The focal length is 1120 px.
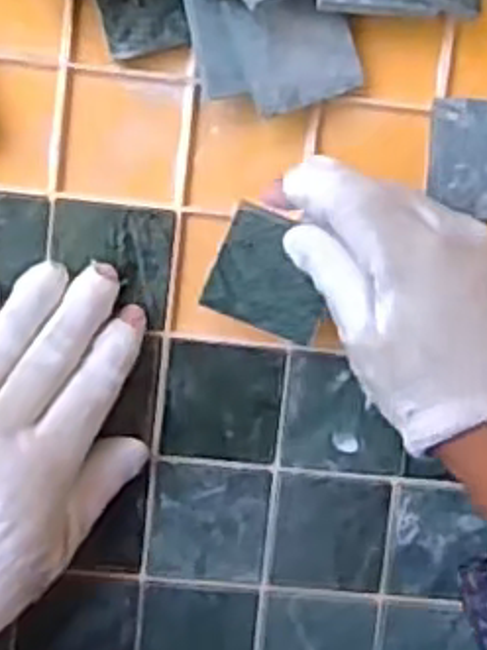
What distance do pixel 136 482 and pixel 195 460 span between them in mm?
27

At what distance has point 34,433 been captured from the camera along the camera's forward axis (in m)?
0.42

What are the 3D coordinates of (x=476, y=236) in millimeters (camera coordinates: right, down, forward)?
(80, -30, 393)

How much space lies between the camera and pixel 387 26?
1.552ft

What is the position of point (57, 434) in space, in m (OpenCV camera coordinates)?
(-0.071, 0.042, 0.425)

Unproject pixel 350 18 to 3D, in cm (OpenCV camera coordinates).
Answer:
(4.3, -12.4, 46.5)

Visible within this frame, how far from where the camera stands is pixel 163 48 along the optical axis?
465 millimetres

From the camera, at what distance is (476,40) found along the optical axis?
1.567 ft

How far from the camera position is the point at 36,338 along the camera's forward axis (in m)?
0.44

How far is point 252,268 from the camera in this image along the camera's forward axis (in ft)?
1.44

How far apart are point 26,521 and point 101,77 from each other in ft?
0.60

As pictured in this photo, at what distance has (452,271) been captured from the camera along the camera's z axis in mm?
387

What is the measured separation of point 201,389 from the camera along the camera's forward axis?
47.0 centimetres

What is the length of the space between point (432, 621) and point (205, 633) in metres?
0.10

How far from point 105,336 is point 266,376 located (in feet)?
0.23

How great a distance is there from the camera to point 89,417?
1.428 feet

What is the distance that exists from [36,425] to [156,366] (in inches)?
2.52
